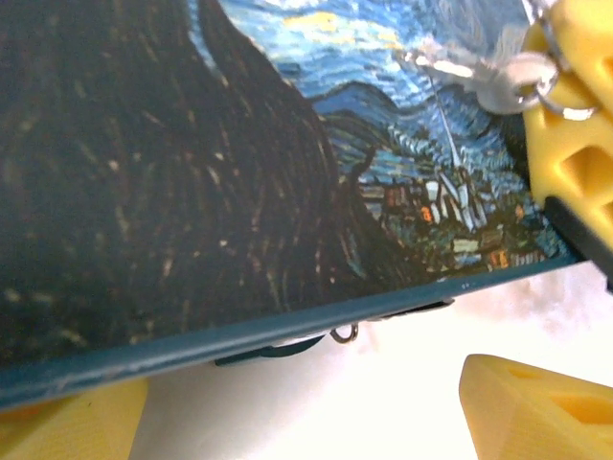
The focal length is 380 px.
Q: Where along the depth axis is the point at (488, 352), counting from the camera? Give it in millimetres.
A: 189 mm.
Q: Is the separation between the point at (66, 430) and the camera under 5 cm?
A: No.
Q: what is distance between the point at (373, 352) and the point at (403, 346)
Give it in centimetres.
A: 1.8 cm.
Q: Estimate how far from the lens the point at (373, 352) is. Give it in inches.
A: 5.8 in.
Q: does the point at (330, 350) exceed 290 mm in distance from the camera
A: No.
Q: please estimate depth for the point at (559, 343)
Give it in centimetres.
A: 23.2 cm.
